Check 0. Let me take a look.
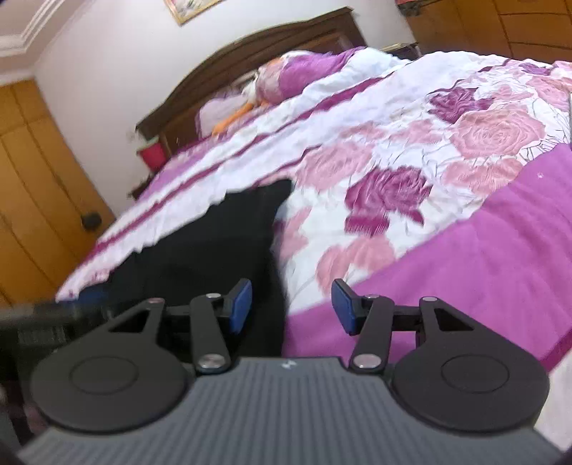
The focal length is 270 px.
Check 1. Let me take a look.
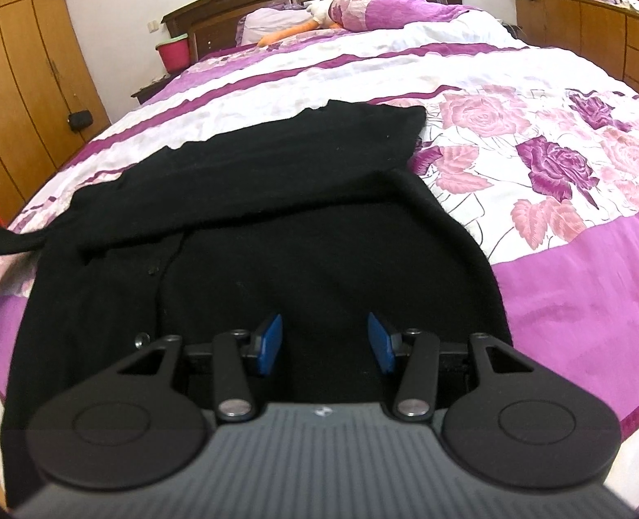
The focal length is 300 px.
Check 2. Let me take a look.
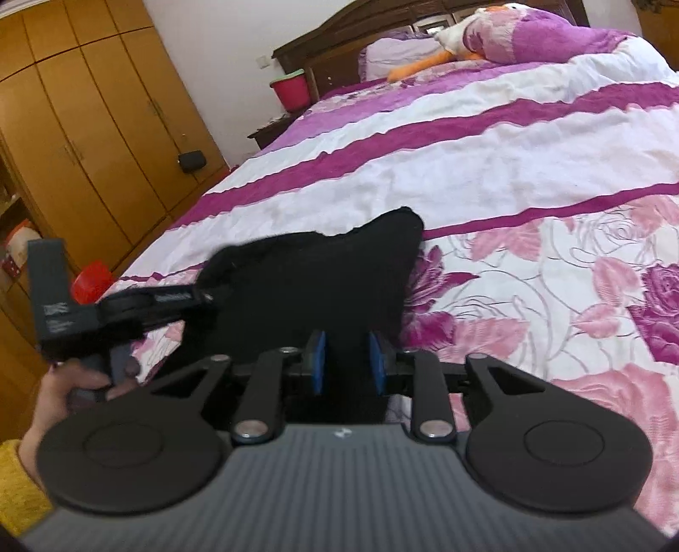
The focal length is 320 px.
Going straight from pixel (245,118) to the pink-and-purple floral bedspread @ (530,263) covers 2.56 m.
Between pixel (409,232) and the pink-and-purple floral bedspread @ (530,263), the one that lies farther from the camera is pixel (409,232).
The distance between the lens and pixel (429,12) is 1.42 m.
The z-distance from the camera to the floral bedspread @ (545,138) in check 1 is 0.22 m.
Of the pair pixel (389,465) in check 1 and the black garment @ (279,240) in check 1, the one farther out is the black garment @ (279,240) in check 1.
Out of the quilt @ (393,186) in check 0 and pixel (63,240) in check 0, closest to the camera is the quilt @ (393,186) in check 0.
